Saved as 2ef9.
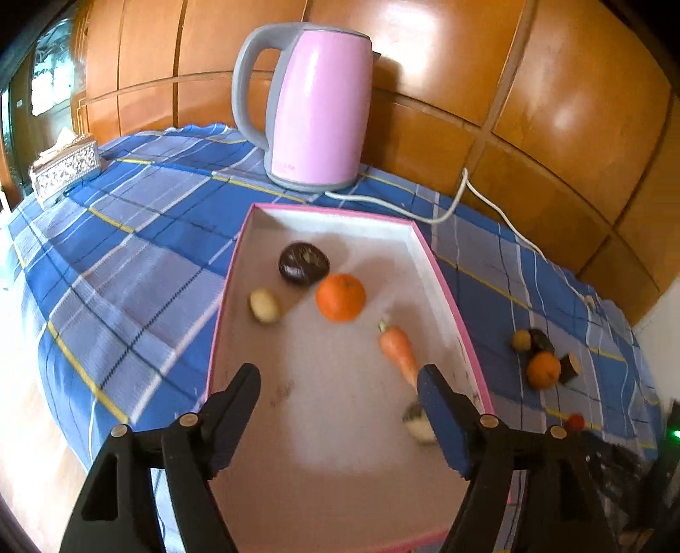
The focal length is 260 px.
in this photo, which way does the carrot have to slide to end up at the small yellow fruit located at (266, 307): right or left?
Left.

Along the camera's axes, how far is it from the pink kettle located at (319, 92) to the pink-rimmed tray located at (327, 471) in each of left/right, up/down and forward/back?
Right 0.6 inches, then down 13.7 inches, then back 4.2 inches.

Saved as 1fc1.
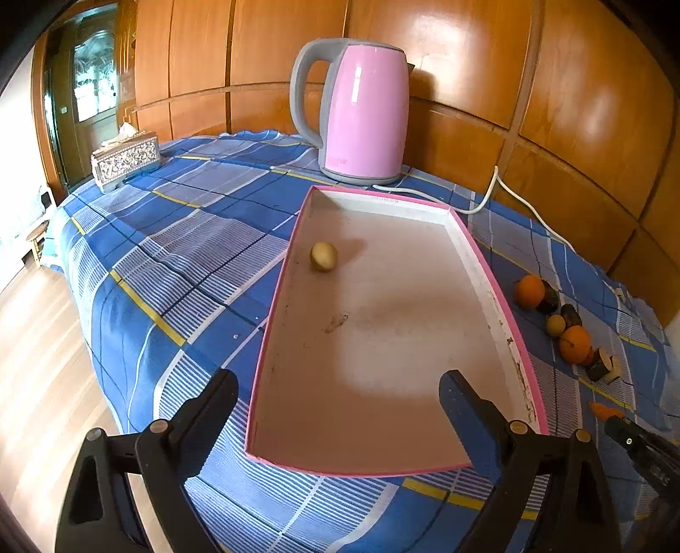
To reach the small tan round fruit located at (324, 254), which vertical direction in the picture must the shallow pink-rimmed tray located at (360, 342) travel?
Up.

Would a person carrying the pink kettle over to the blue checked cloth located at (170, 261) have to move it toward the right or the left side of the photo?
Left.

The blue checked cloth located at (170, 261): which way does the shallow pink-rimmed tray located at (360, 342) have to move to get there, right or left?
Left.

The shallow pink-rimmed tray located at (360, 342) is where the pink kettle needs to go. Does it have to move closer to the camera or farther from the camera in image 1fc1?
Closer.

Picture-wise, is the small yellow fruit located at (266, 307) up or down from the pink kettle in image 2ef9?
Down.

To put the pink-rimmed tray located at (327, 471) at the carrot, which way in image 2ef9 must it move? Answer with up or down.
Up.

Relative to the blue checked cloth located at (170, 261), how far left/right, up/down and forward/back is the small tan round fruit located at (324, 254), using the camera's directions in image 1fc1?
Right 6.2 inches, then up 0.0 inches, then back 0.2 inches.

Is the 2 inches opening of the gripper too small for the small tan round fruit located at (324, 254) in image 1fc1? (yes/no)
No.

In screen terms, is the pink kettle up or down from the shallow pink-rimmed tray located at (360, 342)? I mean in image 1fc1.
Up.

